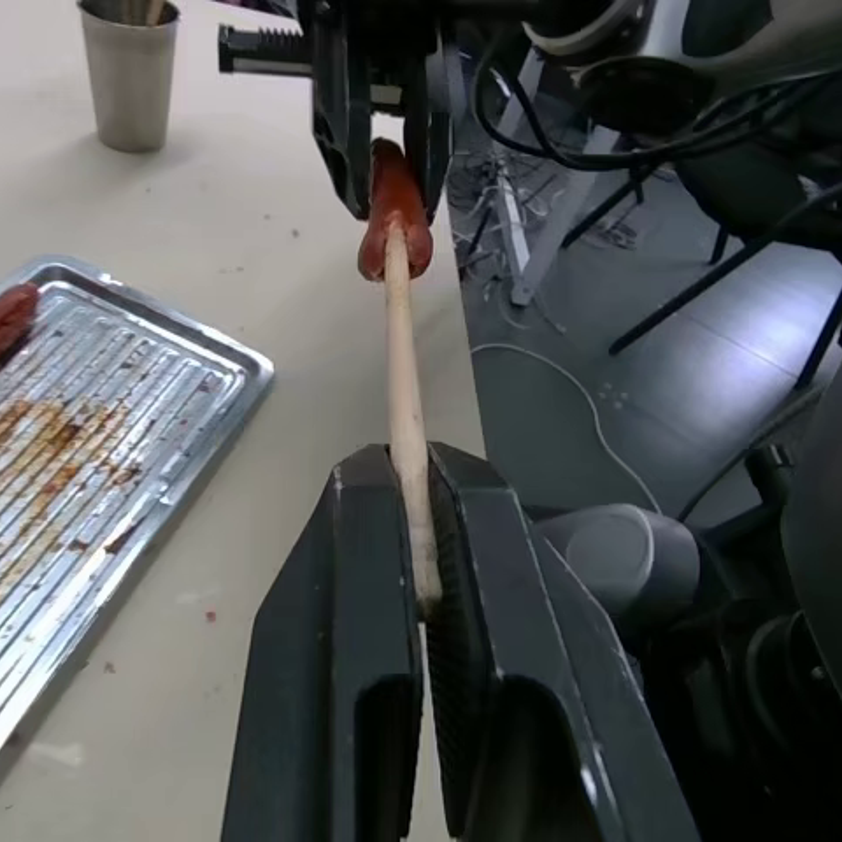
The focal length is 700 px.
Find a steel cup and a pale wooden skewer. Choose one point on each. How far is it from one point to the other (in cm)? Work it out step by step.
Steel cup: at (130, 71), depth ≈ 40.9 cm
Pale wooden skewer: at (400, 388), depth ≈ 10.9 cm
Difference across the image ≈ 25.0 cm
Depth difference = 40.9 − 10.9 = 30.0 cm
Total distance = √(difference across the image² + depth difference²) = √(25.0² + 30.0²) = 39.1 cm
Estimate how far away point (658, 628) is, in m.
0.444
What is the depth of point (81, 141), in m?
0.459
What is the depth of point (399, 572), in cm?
6.7
